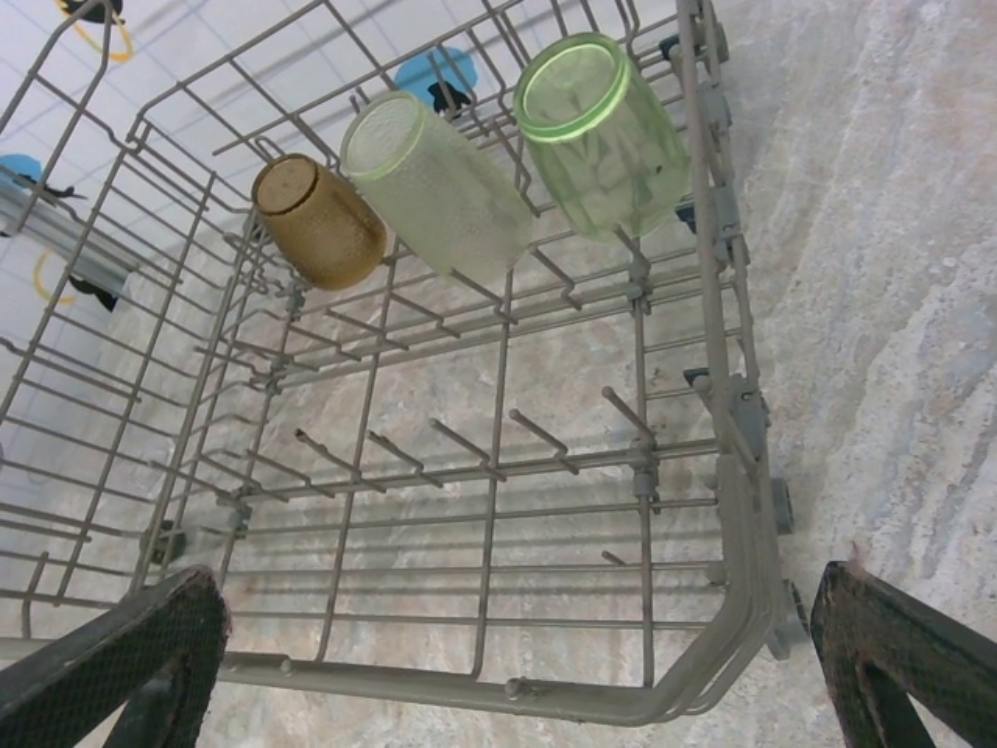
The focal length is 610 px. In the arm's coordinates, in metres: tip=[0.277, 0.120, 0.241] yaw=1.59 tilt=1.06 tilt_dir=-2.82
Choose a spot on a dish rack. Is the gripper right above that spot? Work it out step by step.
Dish rack: at (527, 513)
Going straight down, the gripper lands at: (769, 683)
Offset right in the image ~ -0.116 m
Offset up in the image ~ 0.094 m
Image right, in the arm's axes = (cos(yaw), sin(yaw)) = (cos(1.59), sin(1.59)) = (-0.019, 1.000)
Image up, in the arm's axes = (-sin(yaw), cos(yaw)) = (-1.000, -0.019)
Move = offset right * image right + offset up * image up = -0.116 * (-0.019, 1.000) + 0.094 * (-1.000, -0.019) = (-0.092, -0.118) m
Goal = tip + move = (0.277, 0.120) + (-0.092, -0.118) = (0.185, 0.002) m
Length of the move = sqrt((-0.092)**2 + (-0.118)**2) = 0.150 m
Lined up (within 0.02 m)? 0.150 >= 0.02, so no
